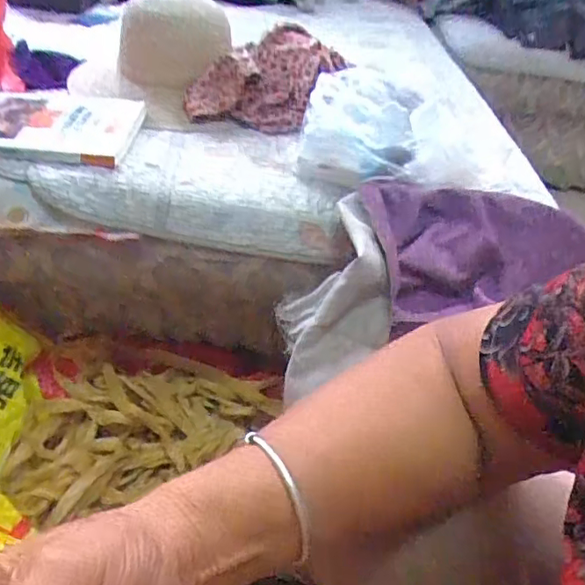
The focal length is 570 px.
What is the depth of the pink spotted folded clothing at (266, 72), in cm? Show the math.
Edge pixels: (184, 109), (347, 64)
Real size ≈ 26.5 cm
Size in pixels = √((347 - 184)² + (109 - 64)²) = 169 px
Distance = focal length × real size / size in pixels = 570 × 26.5 / 169 = 89.4 cm
